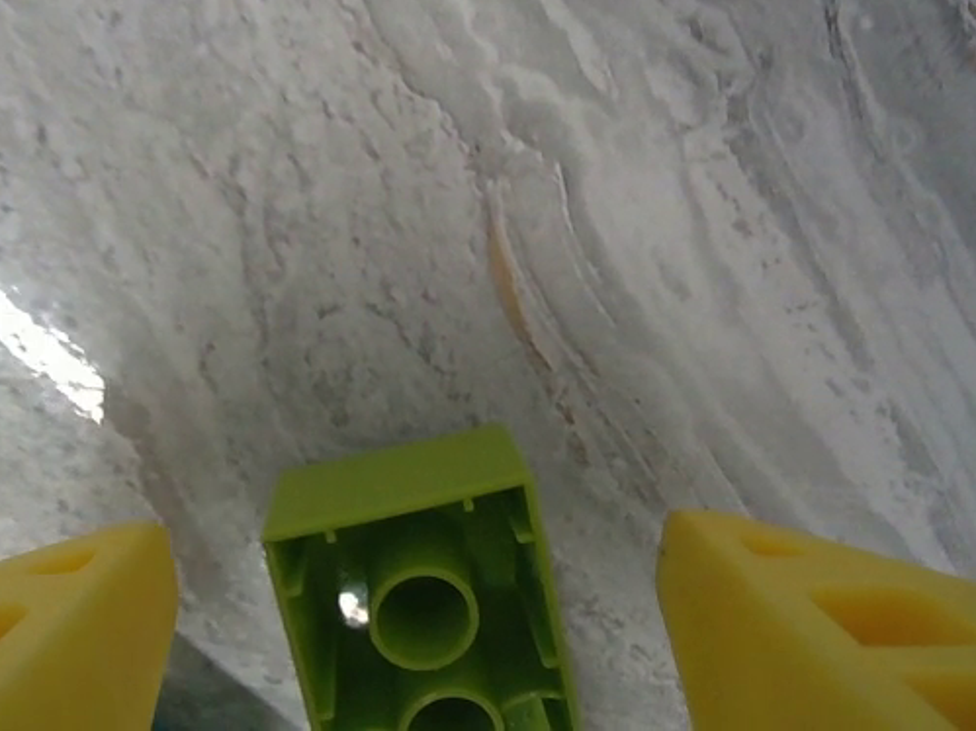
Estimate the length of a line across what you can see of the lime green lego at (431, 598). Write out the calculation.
Physical size ≈ 3.2 cm
Endpoints: (285, 628), (550, 574)
Size in the image = √((550 − 285)² + (628 − 574)²) = 270 px
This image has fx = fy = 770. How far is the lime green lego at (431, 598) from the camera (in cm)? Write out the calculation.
Depth = focal length × physical size ÷ size in the image = 770 × 3.2 ÷ 270 = 9.1 cm
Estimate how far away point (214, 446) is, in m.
0.11
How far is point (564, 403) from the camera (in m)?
0.11
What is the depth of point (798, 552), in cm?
7.7
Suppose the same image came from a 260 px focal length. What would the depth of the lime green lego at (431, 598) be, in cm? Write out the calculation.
Depth = focal length × physical size ÷ size in the image = 260 × 3.2 ÷ 270 = 3.1 cm
